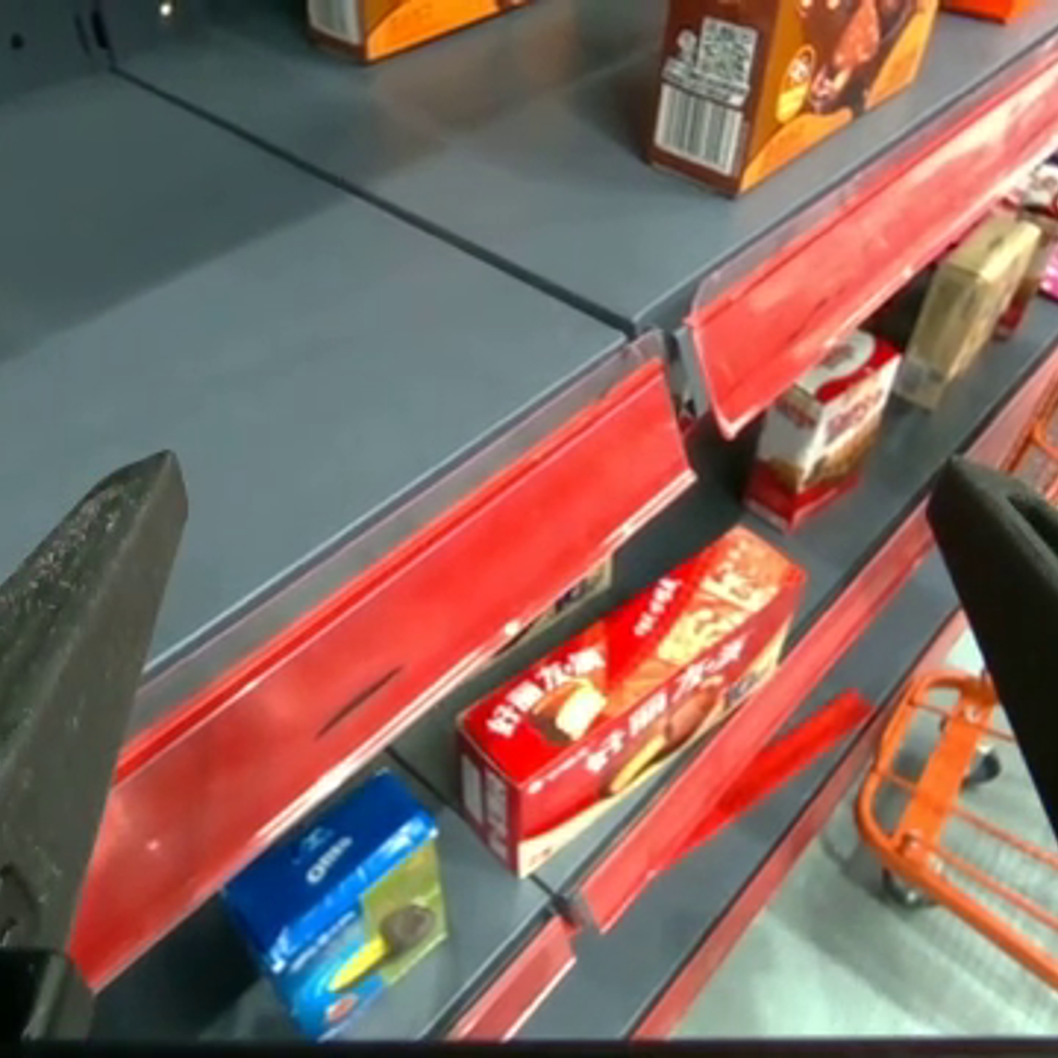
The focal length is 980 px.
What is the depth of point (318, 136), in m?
0.348
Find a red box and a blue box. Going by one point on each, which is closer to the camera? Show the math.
Red box: at (577, 733), depth ≈ 54.9 cm
Blue box: at (336, 900), depth ≈ 46.0 cm
Comparison: 46.0 < 54.9
Closer to the camera: blue box
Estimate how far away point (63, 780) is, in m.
0.090
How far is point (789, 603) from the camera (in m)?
0.638
